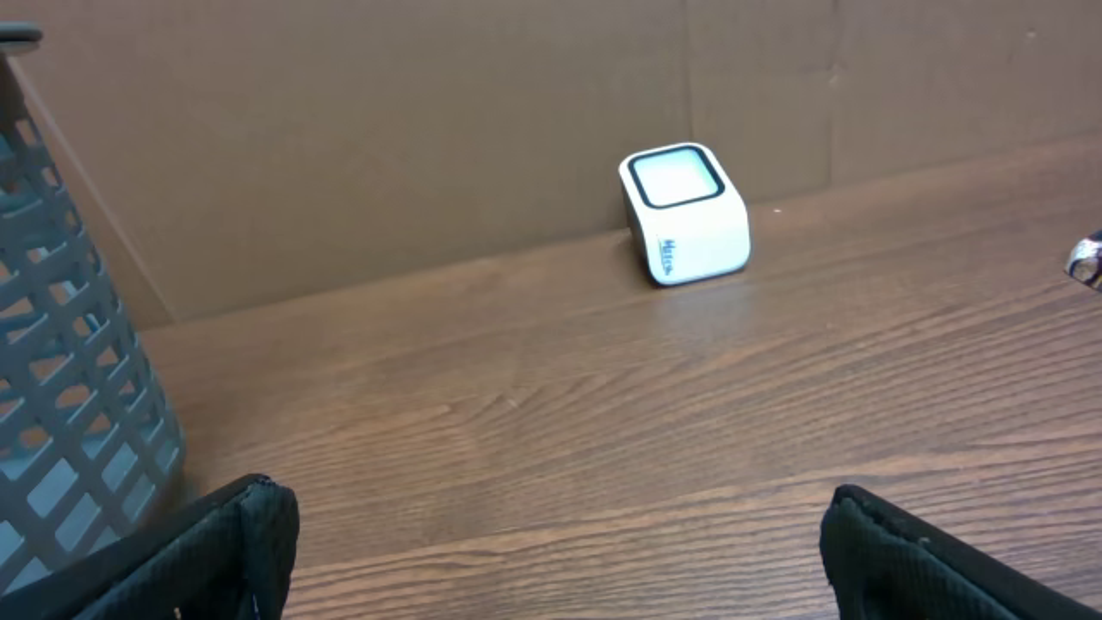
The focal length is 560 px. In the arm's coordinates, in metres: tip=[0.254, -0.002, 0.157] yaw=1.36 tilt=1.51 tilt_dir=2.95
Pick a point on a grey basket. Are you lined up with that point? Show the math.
Grey basket: at (90, 427)
Going straight down, the gripper lands: below the picture
Error right in the picture ≈ -0.259 m
Error up in the picture ≈ 0.153 m
Picture right, in the arm's axes = (cos(yaw), sin(yaw)) = (cos(1.36), sin(1.36)) = (0.209, 0.978)
Picture up, in the arm's axes = (-sin(yaw), cos(yaw)) = (-0.978, 0.209)
Move = error right * picture right + error up * picture up = -0.259 * (0.209, 0.978) + 0.153 * (-0.978, 0.209) = (-0.204, -0.221) m
New position = tip + move = (0.254, -0.002) + (-0.204, -0.221) = (0.050, -0.223) m
Length of the move = sqrt((-0.204)^2 + (-0.221)^2) = 0.301 m
Lined up (within 0.02 m)? 0.301 >= 0.02, so no
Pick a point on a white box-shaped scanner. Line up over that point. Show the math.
White box-shaped scanner: at (686, 207)
Going straight down, the gripper lands: below the picture
Error right in the picture ≈ 0.095 m
Error up in the picture ≈ 0.389 m
Picture right, in the arm's axes = (cos(yaw), sin(yaw)) = (cos(1.36), sin(1.36)) = (0.209, 0.978)
Picture up, in the arm's axes = (-sin(yaw), cos(yaw)) = (-0.978, 0.209)
Move = error right * picture right + error up * picture up = 0.095 * (0.209, 0.978) + 0.389 * (-0.978, 0.209) = (-0.361, 0.174) m
New position = tip + move = (0.254, -0.002) + (-0.361, 0.174) = (-0.107, 0.172) m
Length of the move = sqrt((-0.361)^2 + 0.174^2) = 0.401 m
Lined up to begin with (within 0.02 m)? 0.401 >= 0.02, so no
